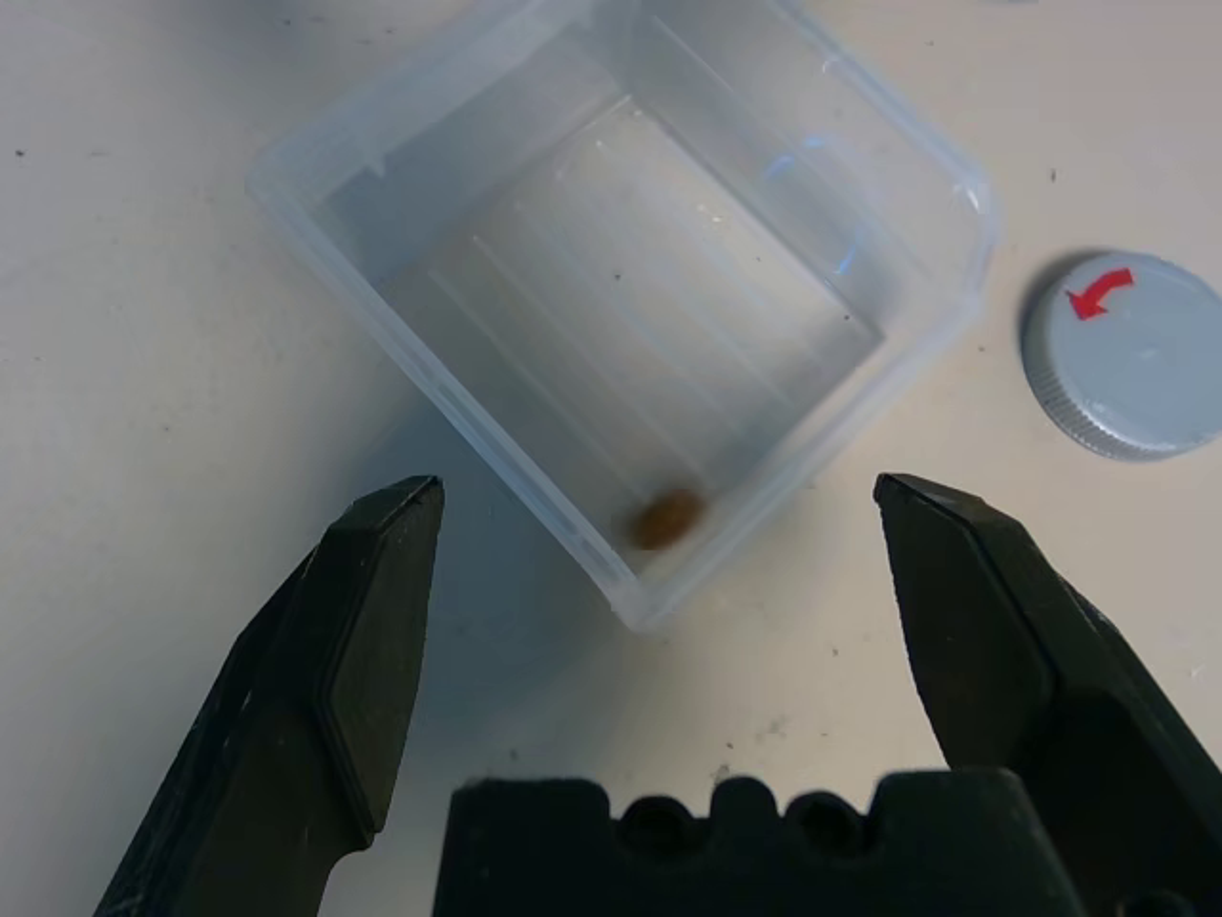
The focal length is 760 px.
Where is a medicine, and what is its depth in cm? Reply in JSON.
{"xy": [667, 518], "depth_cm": 16.6}
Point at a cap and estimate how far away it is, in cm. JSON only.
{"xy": [1119, 354], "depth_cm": 17.1}
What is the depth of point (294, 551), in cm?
16.5
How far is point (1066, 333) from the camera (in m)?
0.173
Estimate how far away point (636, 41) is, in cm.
19.3
